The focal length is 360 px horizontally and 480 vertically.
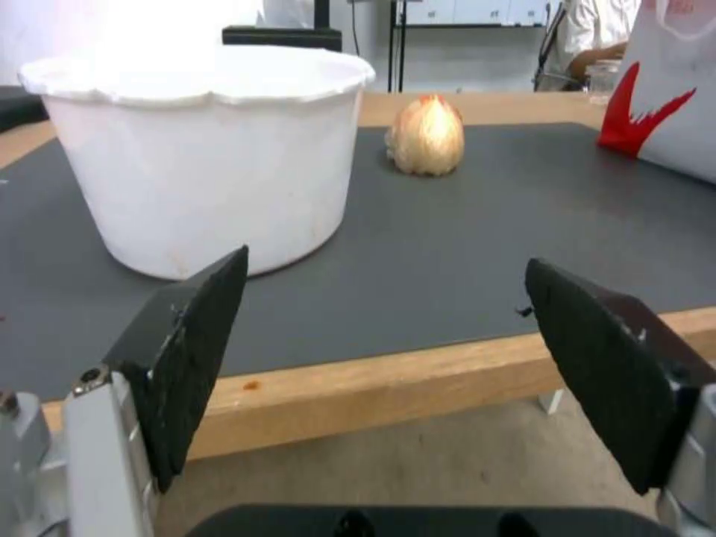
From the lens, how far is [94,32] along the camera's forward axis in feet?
2.138

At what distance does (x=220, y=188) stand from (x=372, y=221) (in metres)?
0.146

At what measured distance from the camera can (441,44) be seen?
2.875m

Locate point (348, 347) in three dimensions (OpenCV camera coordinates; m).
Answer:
(-0.005, 0.034, 0.212)

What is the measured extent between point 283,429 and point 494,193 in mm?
291

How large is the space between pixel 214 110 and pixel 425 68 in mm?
3037

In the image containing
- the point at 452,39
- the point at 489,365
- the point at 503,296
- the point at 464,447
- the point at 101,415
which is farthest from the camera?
the point at 452,39

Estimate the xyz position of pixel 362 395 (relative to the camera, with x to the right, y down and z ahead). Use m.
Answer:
(0.003, 0.051, 0.196)

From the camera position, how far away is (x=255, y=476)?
3.422ft

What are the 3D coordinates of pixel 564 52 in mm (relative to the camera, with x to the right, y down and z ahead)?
(1118, -876, 1924)

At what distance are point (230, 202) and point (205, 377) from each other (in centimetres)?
13.5

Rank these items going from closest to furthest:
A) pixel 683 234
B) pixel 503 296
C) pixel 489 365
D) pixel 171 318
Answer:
pixel 171 318, pixel 489 365, pixel 503 296, pixel 683 234

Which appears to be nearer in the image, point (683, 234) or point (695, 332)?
point (695, 332)

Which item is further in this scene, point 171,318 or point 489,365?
point 489,365

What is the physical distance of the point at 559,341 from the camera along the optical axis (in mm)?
109

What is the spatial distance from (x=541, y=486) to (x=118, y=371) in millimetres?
1215

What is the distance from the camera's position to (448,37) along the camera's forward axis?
2.867 metres

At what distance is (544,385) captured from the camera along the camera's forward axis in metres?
0.221

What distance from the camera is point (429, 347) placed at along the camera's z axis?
215mm

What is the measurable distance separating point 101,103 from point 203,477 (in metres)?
1.039

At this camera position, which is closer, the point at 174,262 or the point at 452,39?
the point at 174,262

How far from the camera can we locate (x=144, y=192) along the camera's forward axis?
0.701ft

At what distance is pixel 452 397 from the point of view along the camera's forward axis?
0.211 m
